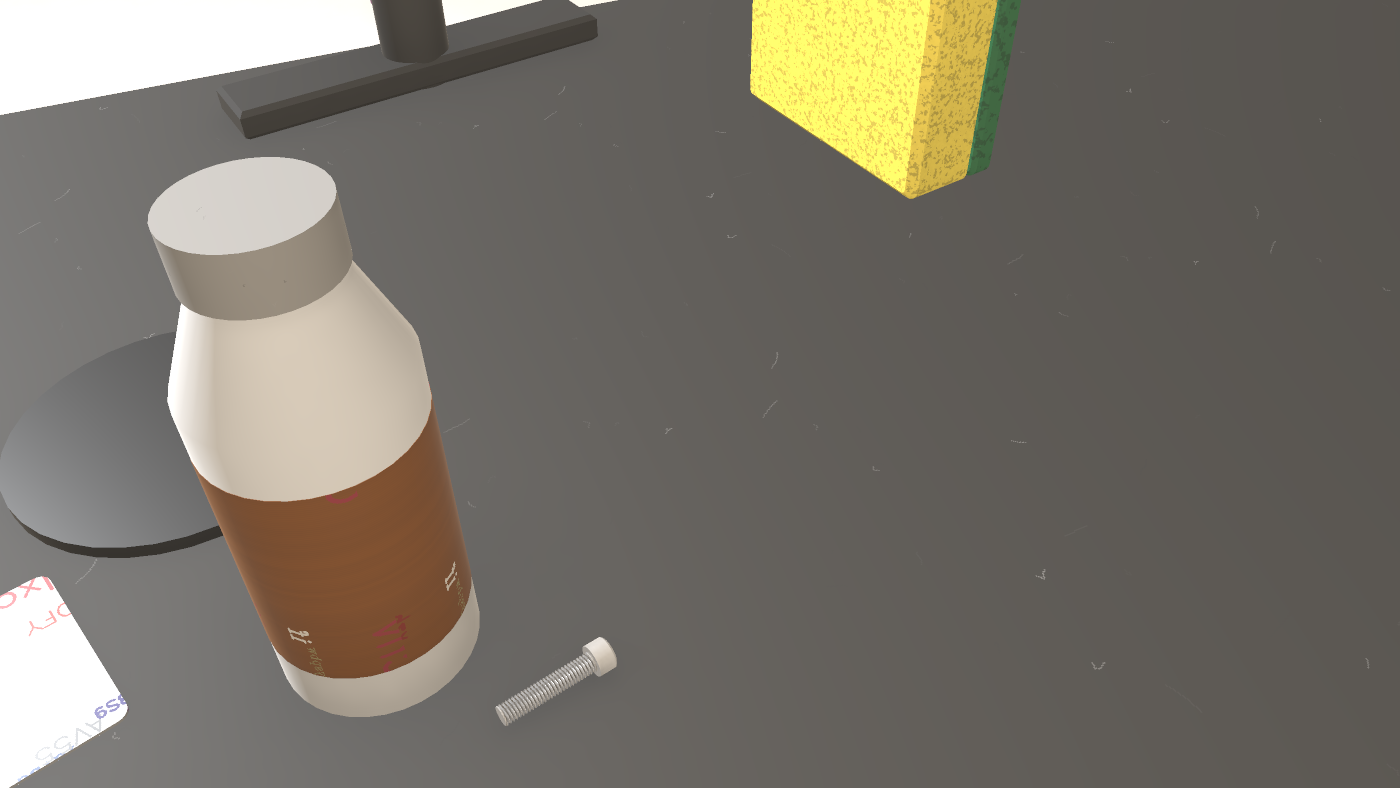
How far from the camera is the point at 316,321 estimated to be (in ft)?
0.621

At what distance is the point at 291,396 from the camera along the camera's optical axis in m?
0.190

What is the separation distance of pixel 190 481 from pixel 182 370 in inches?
4.51

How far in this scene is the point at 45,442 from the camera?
30.7 centimetres

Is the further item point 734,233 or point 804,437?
point 734,233

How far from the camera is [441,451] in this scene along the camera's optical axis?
0.227 meters

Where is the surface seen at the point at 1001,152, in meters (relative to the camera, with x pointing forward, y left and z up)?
(0.429, -0.116, 0.093)

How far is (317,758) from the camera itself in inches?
9.45

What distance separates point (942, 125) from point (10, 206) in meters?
0.345

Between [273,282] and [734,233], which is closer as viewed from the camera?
[273,282]

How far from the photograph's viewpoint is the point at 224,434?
19.2 centimetres

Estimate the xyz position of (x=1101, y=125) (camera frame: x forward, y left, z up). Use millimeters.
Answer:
(445, -160, 107)

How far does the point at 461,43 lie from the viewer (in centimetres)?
47.5

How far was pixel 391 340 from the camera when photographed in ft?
0.667

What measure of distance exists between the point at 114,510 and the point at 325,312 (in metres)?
0.138

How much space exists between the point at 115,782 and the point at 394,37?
12.43 inches

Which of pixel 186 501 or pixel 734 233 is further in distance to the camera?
pixel 734 233
